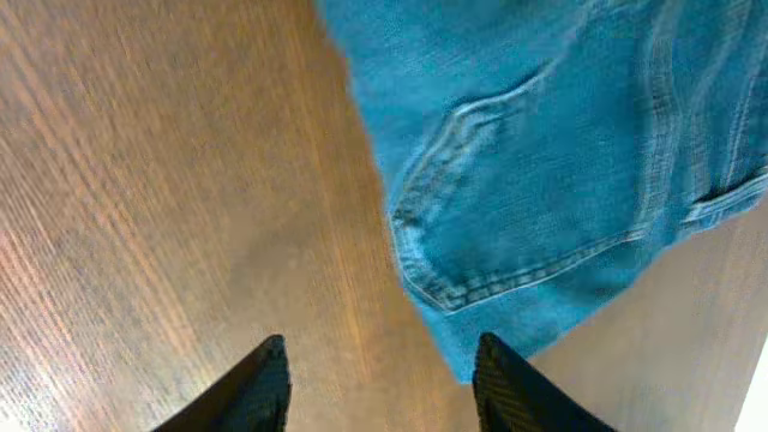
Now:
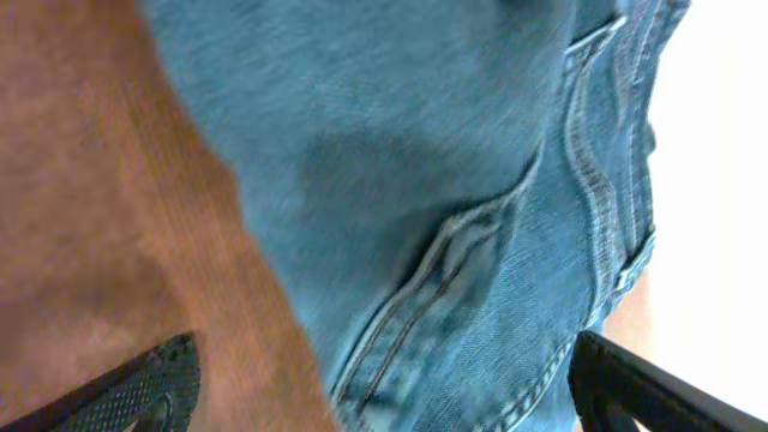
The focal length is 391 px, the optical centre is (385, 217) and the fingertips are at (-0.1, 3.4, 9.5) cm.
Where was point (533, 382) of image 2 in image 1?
[551, 260]
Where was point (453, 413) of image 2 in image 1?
[476, 259]
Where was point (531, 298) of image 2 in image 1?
[567, 196]
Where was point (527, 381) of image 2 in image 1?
[546, 257]
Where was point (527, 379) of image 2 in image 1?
[546, 256]
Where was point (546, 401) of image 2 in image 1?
[565, 281]
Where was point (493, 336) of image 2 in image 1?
[526, 216]
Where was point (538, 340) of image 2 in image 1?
[565, 231]
